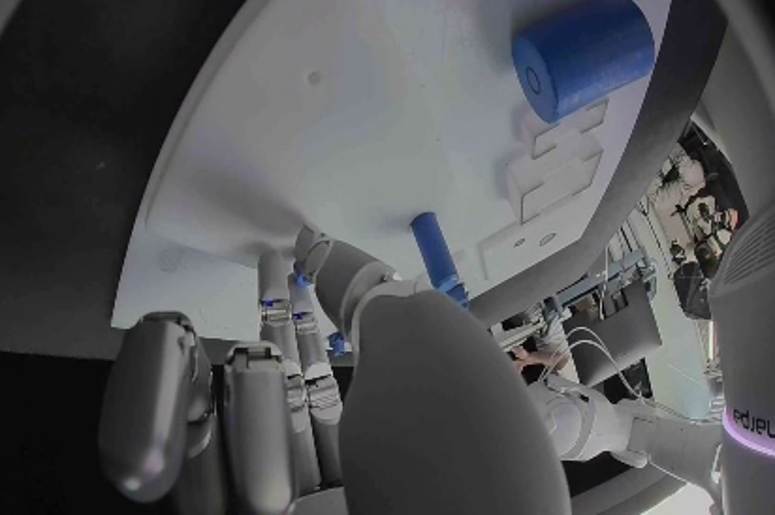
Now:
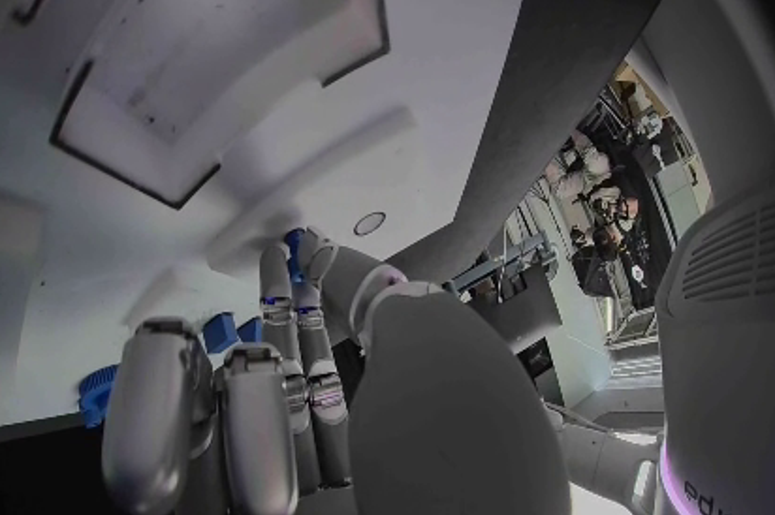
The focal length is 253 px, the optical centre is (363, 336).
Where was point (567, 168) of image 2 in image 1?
[663, 178]
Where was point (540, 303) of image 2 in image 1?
[641, 322]
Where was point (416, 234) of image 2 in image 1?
[557, 248]
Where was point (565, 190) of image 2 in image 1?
[663, 202]
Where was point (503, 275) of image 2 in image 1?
[604, 291]
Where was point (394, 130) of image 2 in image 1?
[570, 199]
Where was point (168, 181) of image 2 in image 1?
[524, 216]
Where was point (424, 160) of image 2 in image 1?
[575, 209]
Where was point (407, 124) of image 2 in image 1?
[575, 196]
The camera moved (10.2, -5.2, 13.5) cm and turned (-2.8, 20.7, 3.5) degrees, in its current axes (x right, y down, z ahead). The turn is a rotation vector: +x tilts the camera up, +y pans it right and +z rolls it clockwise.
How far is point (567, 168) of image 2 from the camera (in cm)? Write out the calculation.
Same point in image 1: (663, 178)
Lens distortion: too large to triangulate
Estimated depth ≈ 171.9 cm
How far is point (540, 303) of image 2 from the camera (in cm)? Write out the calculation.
Same point in image 1: (641, 322)
Lens distortion: too large to triangulate
Estimated depth ≈ 127.4 cm
